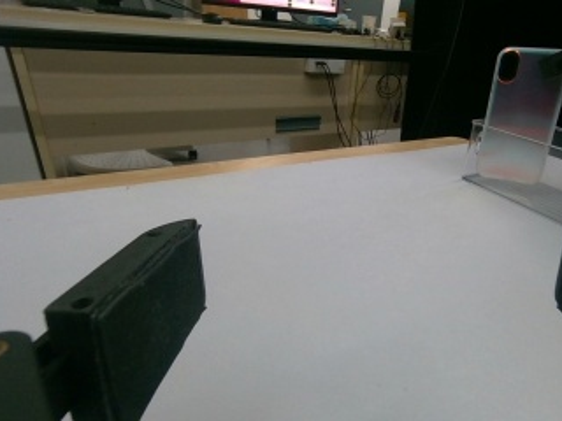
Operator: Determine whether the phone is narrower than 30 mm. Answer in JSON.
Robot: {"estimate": false}
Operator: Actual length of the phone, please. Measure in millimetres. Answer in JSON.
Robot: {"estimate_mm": 146}
